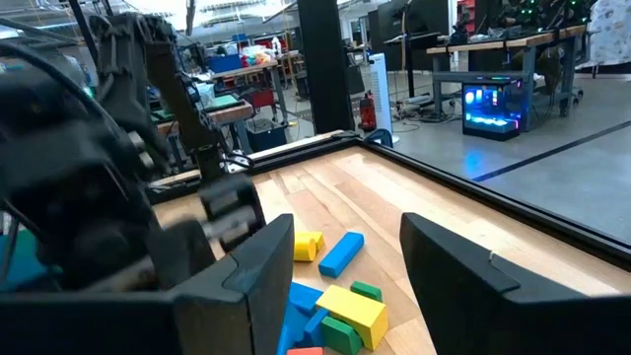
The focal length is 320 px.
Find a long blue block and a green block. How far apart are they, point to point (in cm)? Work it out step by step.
Long blue block: at (340, 255), depth ~ 39.0 cm
Green block: at (362, 289), depth ~ 31.2 cm
Offset across the image ~ 2.0 cm
Depth offset = 39.0 - 31.2 = 7.8 cm
Distance = sqrt(offset across the image**2 + depth offset**2) = sqrt(2.0**2 + 7.8**2) = 8.1 cm
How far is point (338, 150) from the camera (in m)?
0.841
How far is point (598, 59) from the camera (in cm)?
373.2
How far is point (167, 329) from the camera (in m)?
0.036
